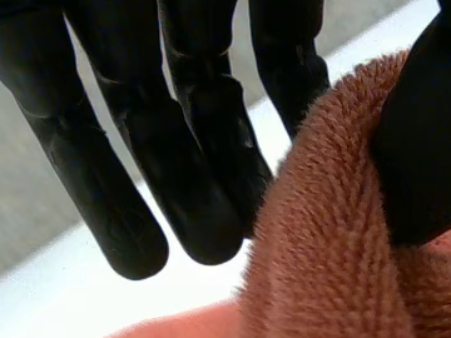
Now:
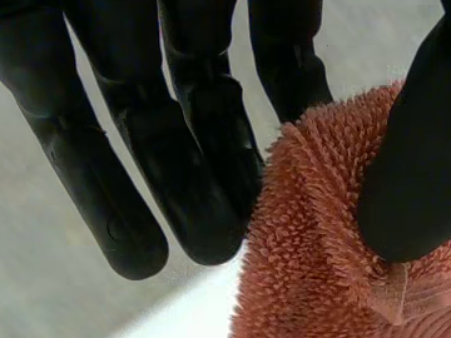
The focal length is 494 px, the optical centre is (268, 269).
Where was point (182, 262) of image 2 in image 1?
hidden
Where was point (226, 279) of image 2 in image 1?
hidden
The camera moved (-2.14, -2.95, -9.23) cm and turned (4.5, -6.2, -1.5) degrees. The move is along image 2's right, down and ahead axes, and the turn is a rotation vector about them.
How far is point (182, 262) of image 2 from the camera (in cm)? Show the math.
In image 1: hidden, so can't triangulate
Estimated depth ≈ 72.2 cm
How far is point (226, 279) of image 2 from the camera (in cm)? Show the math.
In image 1: hidden, so can't triangulate
Estimated depth ≈ 67.1 cm
